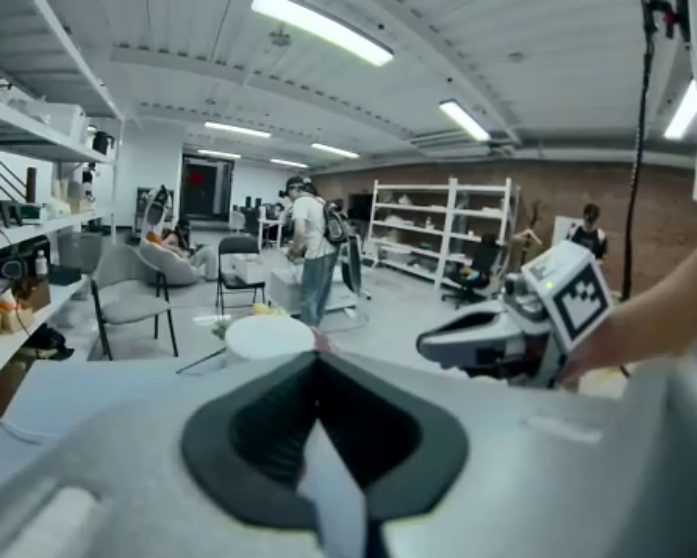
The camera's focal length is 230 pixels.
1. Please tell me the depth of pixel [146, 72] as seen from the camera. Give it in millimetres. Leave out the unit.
1659
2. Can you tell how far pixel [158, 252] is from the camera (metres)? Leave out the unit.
2.182
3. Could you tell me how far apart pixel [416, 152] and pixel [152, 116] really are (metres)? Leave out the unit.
5.368
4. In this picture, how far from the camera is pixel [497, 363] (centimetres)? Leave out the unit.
22.2
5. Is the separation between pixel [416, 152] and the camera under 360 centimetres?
No.
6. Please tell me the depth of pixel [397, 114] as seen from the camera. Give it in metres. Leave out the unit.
3.296
